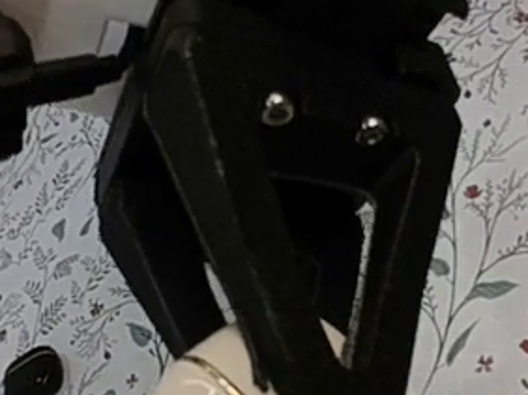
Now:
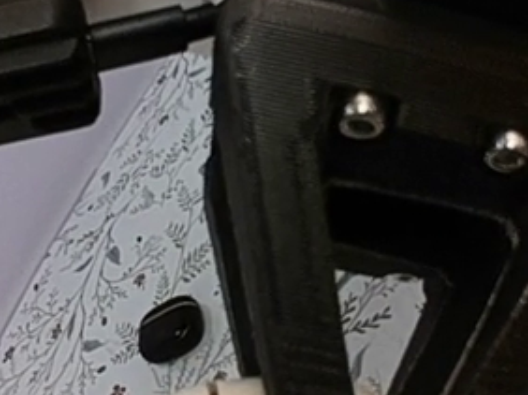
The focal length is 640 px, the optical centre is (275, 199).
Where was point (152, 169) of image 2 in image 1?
[9, 231]
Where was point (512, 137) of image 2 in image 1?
moved
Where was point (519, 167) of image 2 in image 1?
moved
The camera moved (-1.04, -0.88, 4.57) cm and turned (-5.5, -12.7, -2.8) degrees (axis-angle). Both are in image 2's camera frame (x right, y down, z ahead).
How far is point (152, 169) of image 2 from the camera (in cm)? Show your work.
Match in image 1: (9, 231)
Lens distortion: too large to triangulate
Depth by eye ≈ 63.8 cm
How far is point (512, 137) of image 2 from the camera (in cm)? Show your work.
Match in image 1: it moved, so can't triangulate
Depth by eye ≈ 8.1 cm
